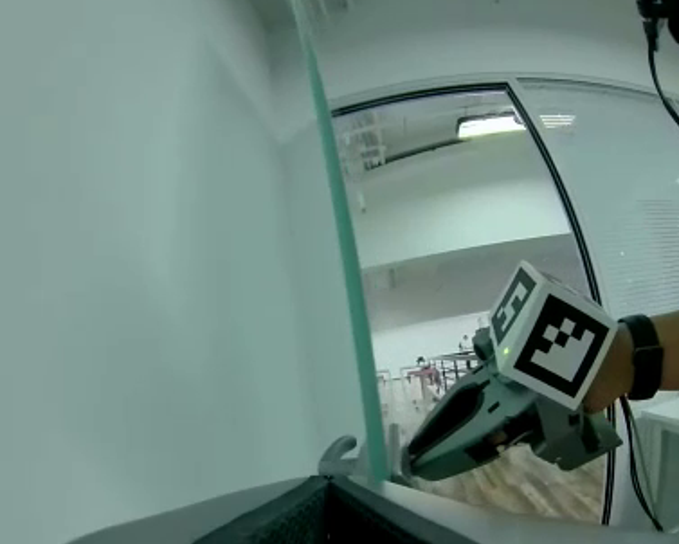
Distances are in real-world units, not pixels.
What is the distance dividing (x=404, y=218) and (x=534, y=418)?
2.996m

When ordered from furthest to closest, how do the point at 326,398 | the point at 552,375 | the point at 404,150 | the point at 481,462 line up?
1. the point at 404,150
2. the point at 326,398
3. the point at 481,462
4. the point at 552,375

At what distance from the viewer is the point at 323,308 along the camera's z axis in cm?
104.7

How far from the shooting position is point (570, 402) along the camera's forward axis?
0.438 feet

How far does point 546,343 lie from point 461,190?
10.659ft

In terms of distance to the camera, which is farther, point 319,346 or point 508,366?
point 319,346

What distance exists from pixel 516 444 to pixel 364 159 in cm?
310.7

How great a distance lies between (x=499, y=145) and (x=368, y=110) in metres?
2.564

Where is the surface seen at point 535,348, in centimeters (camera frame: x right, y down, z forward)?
(12.7, 4.3, 15.1)

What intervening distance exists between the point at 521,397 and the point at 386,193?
3140mm

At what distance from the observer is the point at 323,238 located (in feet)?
3.703

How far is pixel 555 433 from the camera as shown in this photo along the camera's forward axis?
15.3cm

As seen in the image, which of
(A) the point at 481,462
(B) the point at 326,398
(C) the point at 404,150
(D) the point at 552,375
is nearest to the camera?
(D) the point at 552,375

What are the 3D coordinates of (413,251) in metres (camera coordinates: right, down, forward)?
(0.781, -0.233, 2.922)

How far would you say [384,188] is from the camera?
10.339 ft

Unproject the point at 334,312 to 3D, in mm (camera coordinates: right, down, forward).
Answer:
(-20, 153, 1036)

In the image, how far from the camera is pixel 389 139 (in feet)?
9.327

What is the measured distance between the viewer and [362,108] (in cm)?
133.0

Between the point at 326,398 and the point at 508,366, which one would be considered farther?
the point at 326,398

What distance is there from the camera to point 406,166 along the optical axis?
3175mm

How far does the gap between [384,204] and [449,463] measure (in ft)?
10.107

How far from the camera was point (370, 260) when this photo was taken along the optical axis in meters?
2.972
